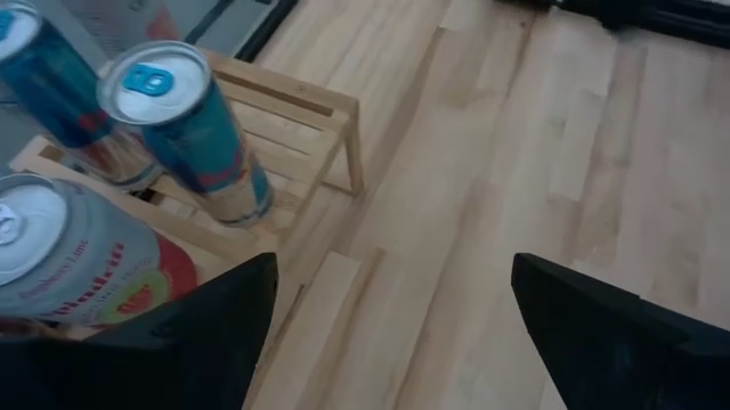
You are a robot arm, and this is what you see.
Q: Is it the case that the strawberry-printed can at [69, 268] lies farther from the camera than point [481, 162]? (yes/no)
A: No
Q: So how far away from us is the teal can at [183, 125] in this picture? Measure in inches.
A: 7.1 in
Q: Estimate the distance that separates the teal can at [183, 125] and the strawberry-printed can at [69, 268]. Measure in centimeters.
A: 8.1 cm
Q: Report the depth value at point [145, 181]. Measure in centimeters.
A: 29.5 cm
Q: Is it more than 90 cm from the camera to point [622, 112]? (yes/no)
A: No
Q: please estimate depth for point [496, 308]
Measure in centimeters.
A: 42.3 cm
